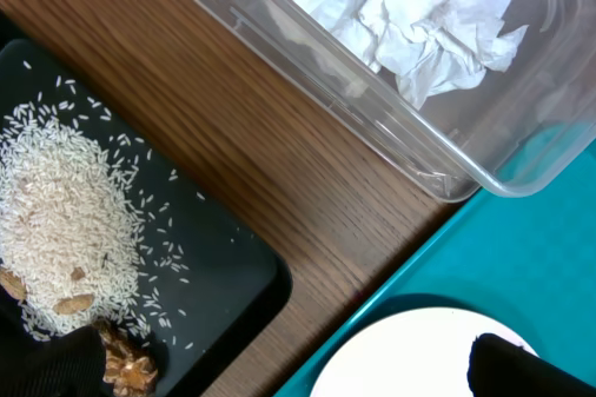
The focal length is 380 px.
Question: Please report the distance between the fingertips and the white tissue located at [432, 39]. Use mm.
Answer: 212mm

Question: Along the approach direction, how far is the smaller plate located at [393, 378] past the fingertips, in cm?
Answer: 13.3cm

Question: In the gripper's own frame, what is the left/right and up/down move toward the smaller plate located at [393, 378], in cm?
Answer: 8.0cm right; 16.7cm down

